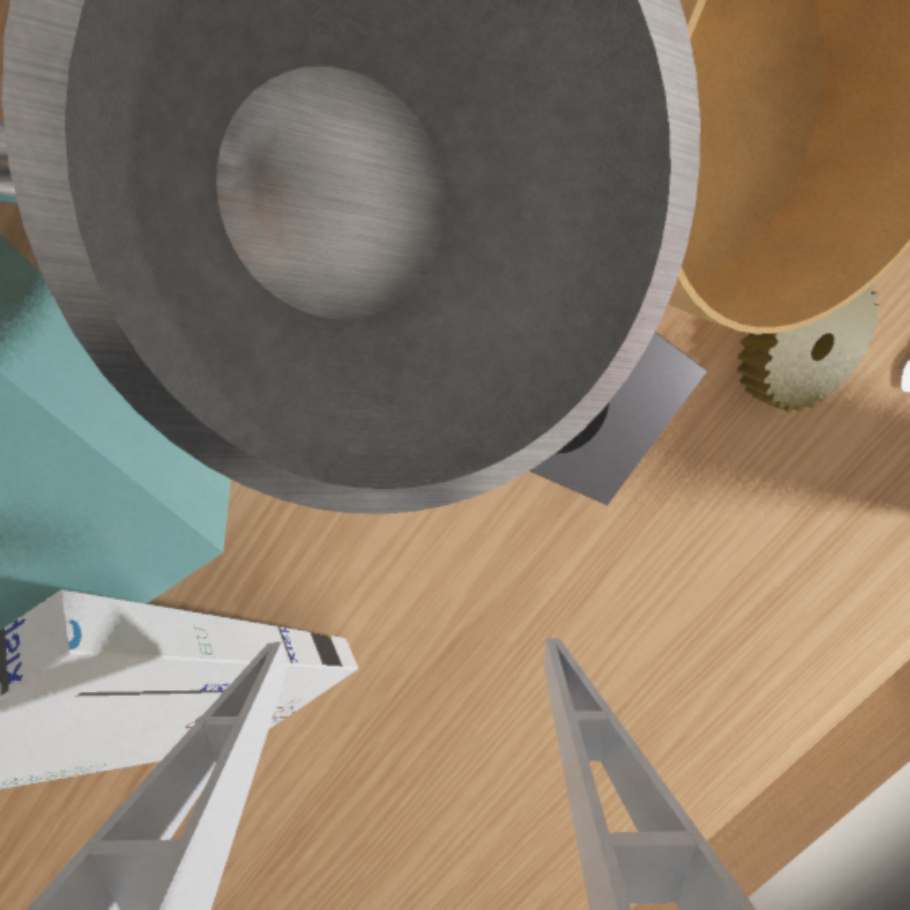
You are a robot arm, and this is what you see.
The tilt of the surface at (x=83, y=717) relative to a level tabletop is 27°.
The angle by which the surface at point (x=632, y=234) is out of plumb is 1°.
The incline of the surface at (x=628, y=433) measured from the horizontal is 0°.
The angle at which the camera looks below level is 56°.
